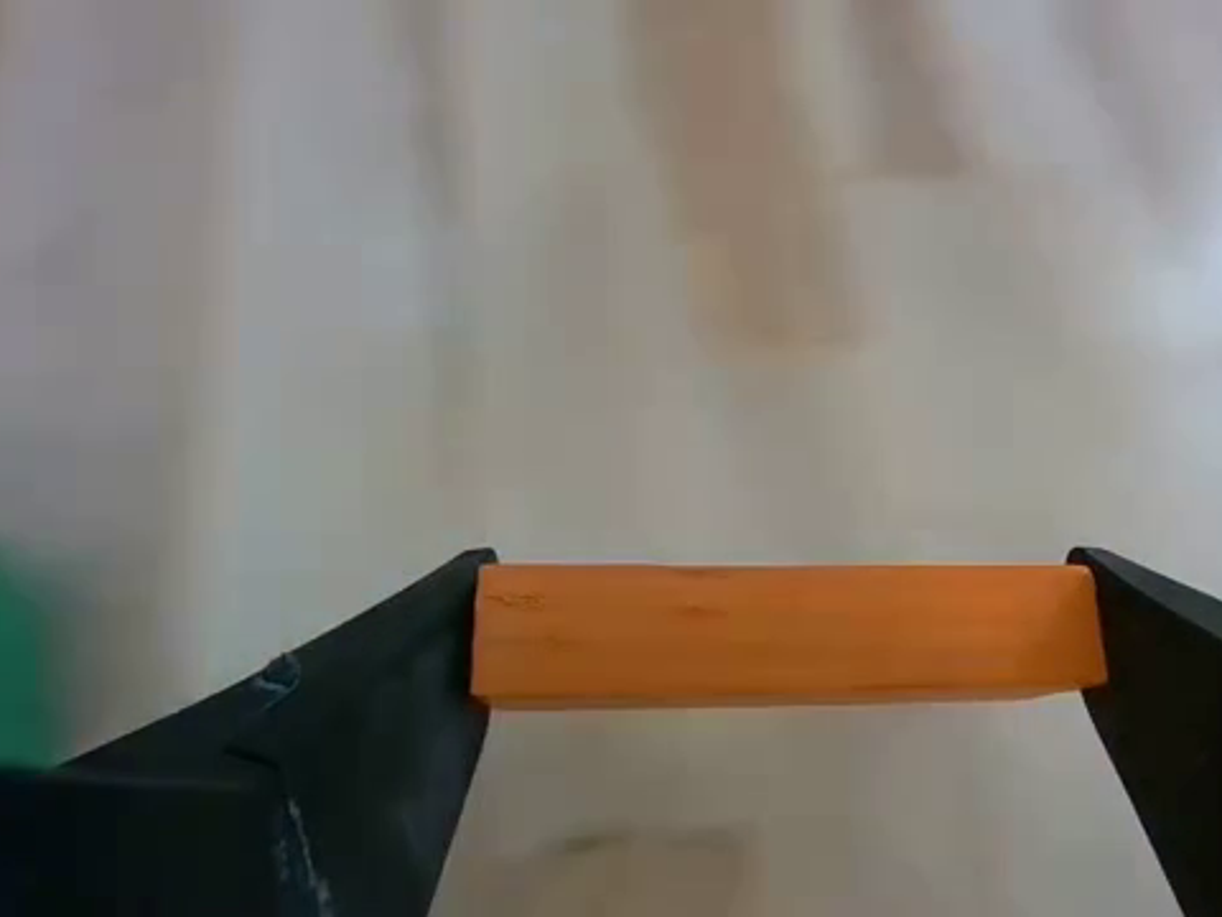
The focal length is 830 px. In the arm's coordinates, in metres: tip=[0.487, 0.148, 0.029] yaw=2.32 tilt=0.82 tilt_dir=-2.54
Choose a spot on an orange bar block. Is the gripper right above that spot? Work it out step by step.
Orange bar block: pixel (785, 632)
Where the gripper would land: (804, 594)
Gap right in the picture ≈ -0.006 m
Gap up in the picture ≈ -0.009 m
Picture right, in the arm's axes = (cos(yaw), sin(yaw)) = (cos(2.32), sin(2.32)) = (-0.681, 0.732)
Picture up, in the arm's axes = (-sin(yaw), cos(yaw)) = (-0.732, -0.681)
Move = gap right × picture right + gap up × picture up = -0.006 × (-0.681, 0.732) + (-0.009) × (-0.732, -0.681) = (0.011, 0.002) m
New position = tip + move = (0.487, 0.148) + (0.011, 0.002) = (0.498, 0.150) m
Length of the move = √(0.011² + 0.002²) = 0.011 m
Lined up (within 0.02 m)? 0.011 < 0.02, so yes
